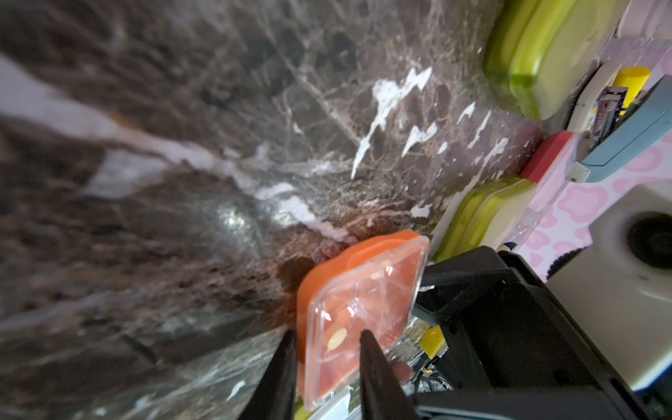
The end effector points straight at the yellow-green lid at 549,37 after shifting 0.08 m to the right and 0.10 m up.
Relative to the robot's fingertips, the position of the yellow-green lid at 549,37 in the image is higher.
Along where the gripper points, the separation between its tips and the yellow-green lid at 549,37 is 0.04 m.
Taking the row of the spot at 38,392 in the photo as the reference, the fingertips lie above it.
